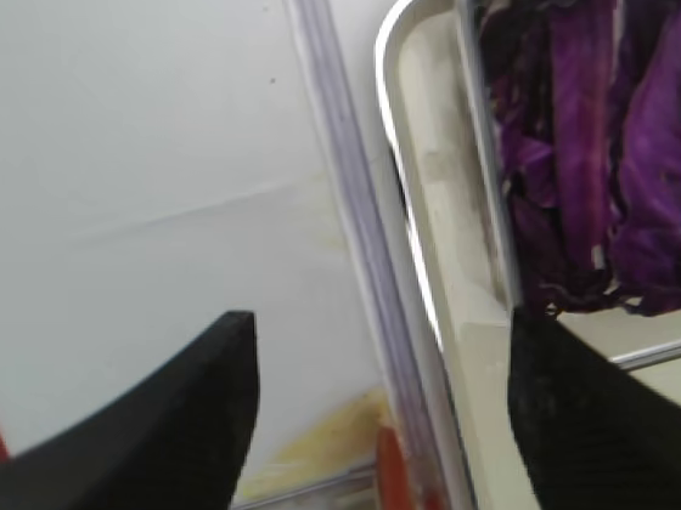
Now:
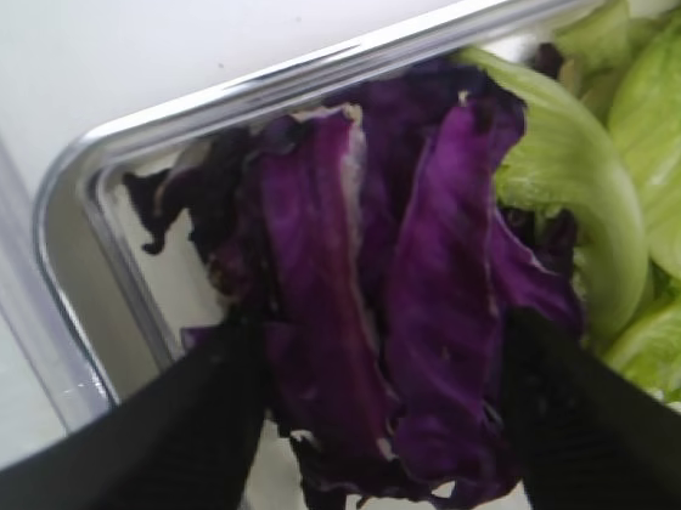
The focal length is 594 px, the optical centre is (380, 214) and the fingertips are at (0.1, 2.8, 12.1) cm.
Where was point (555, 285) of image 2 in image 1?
out of view
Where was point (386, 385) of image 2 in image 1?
[611, 200]
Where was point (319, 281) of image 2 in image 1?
[580, 106]
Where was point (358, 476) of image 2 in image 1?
[567, 282]
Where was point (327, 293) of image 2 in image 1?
[584, 116]
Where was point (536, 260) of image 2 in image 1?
out of view
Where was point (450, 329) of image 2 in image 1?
[670, 156]
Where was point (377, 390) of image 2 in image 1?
[605, 202]
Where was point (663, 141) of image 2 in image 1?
out of view
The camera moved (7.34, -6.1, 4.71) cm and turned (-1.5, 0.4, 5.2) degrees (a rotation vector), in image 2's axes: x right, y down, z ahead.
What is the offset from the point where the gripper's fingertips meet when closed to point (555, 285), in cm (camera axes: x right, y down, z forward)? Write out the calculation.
Match in image 1: out of view, so can't triangulate
Depth ≈ 15.1 cm
Right of the camera = (x − centre x) × depth ÷ focal length = (555 − 380) × 15.1 ÷ 594 = 4.4 cm
Down from the camera = (y − centre y) × depth ÷ focal length = (285 − 214) × 15.1 ÷ 594 = 1.8 cm
From the fingertips = (right, down, depth) − fingertips = (4.4, 1.8, 15.1) − (0.1, 2.8, 12.1) = (4.3, -1.0, 3.0) cm
Is that point where the fingertips would close? no
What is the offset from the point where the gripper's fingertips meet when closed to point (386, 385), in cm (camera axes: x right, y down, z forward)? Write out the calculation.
Match in image 1: (611, 200)
Lens distortion: small
With the camera's turn undone = (611, 200) rotated by (1.5, -0.4, -5.2) degrees = (604, 164)
Disparity in y = 164 − 385 = -221 px
Pixels from centre = 164 − 214 = -50 px
Depth = (focal length × move down − pixels from centre × move ahead) ÷ disparity = (594 × (-6.1) − (-50) × 4.71) ÷ (-221) = (-3623.4 − (-235.5)) ÷ (-221) = -3387.9 ÷ (-221) = 15.3 cm
Right of the camera = (x − centre x) × depth ÷ focal length = (386 − 380) × 15.3 ÷ 594 = 0.2 cm
Down from the camera = (y − centre y) × depth ÷ focal length = (385 − 214) × 15.3 ÷ 594 = 4.4 cm
From the fingertips = (right, down, depth) − fingertips = (0.2, 4.4, 15.3) − (0.1, 2.8, 12.1) = (0.1, 1.6, 3.2) cm
Is that point where the fingertips would close? no
